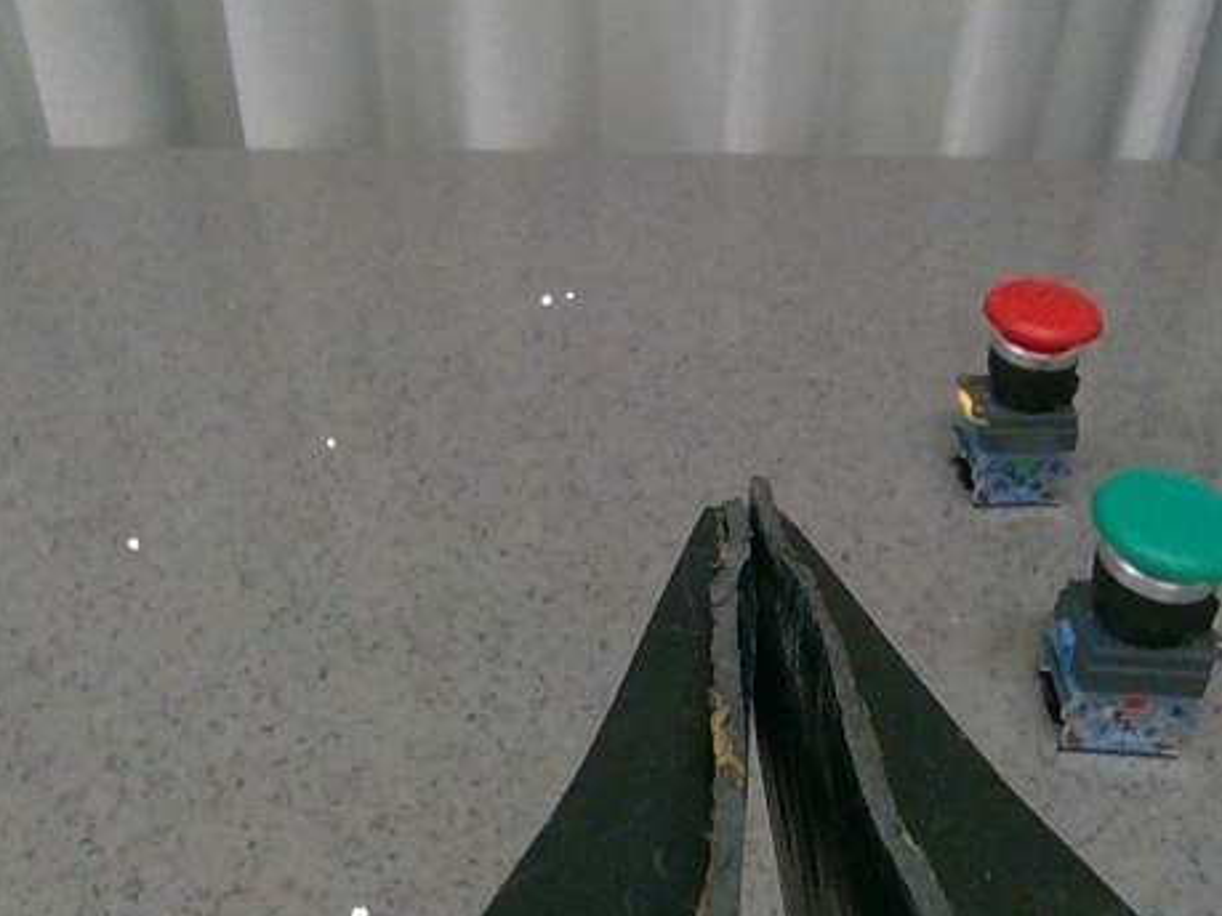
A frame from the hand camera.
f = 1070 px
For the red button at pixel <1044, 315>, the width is 4 centimeters.
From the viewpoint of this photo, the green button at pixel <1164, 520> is 27 centimeters away.
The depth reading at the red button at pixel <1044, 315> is 35 centimeters.
